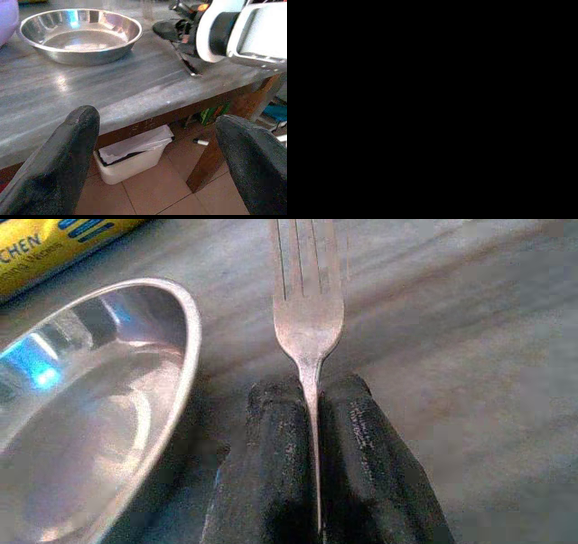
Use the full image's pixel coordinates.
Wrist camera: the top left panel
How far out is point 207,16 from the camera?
18.9cm

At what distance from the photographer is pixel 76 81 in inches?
8.06

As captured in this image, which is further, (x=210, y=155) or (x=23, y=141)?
(x=210, y=155)

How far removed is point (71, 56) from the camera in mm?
200

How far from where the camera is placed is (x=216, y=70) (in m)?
0.247

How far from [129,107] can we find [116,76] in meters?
0.055

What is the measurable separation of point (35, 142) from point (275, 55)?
21.6 cm

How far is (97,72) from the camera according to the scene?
0.221 metres

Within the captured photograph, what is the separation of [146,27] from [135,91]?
0.195m

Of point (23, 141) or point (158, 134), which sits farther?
point (158, 134)

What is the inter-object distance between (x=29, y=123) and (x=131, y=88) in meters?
0.104

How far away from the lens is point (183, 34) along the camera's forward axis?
22.7 centimetres

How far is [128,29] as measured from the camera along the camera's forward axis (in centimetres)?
28.2

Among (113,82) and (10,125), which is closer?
(10,125)

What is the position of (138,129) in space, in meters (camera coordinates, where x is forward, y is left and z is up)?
(0.200, 0.006, -0.023)

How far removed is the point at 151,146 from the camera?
0.734m

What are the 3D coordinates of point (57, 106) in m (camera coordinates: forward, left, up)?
(0.174, 0.083, 0.001)

